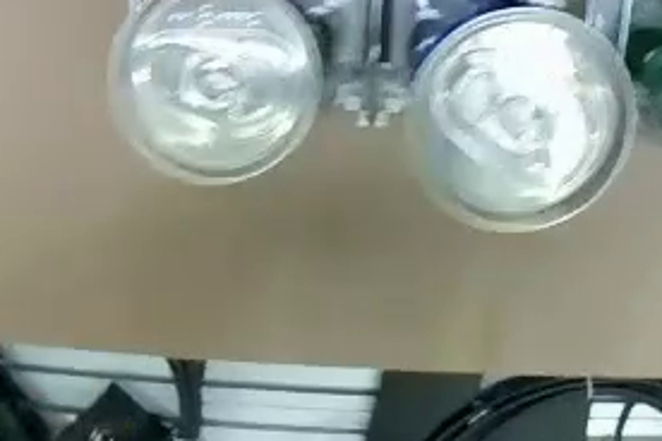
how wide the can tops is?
51 mm
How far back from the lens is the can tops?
191 mm
